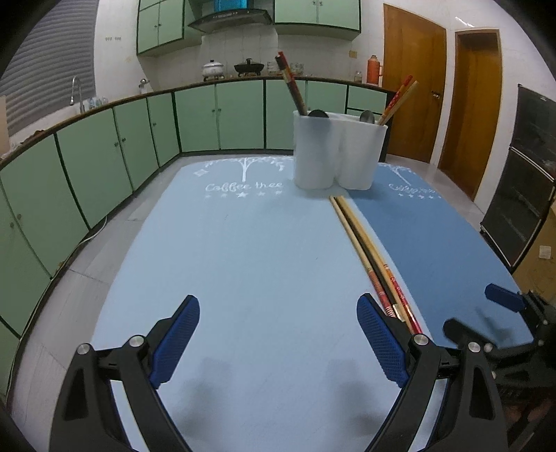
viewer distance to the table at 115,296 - 174 mm
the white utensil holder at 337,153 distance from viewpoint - 307 mm
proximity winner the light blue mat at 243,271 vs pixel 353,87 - the light blue mat at 243,271
